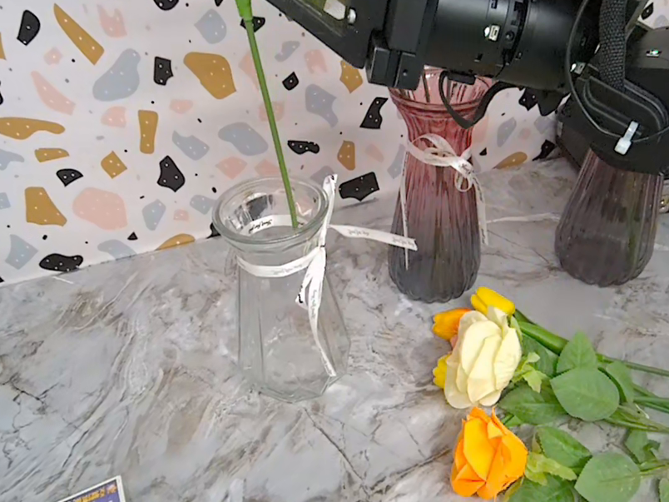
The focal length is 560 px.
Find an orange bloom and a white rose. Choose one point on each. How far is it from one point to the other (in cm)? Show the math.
Orange bloom: pixel (491, 454), depth ≈ 44.0 cm
White rose: pixel (480, 367), depth ≈ 46.7 cm
Gap across the image ≈ 6.1 cm
Depth gap = 46.7 − 44.0 = 2.7 cm
Straight-line distance = √(gap across the image² + depth gap²) = √(6.1² + 2.7²) = 6.7 cm
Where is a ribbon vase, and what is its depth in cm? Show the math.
Position in the image: (441, 221)
Edge pixels: (401, 184), (480, 186)
Size in pixels = √((480 − 401)² + (186 − 184)²) = 79 px
True size ≈ 7.5 cm
Depth = focal length × true size / size in pixels = 560 × 7.5 / 79 = 53.2 cm
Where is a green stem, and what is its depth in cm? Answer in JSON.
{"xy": [297, 221], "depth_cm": 44.7}
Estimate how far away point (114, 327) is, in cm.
61.2
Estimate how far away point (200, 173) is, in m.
0.677
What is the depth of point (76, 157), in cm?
61.1
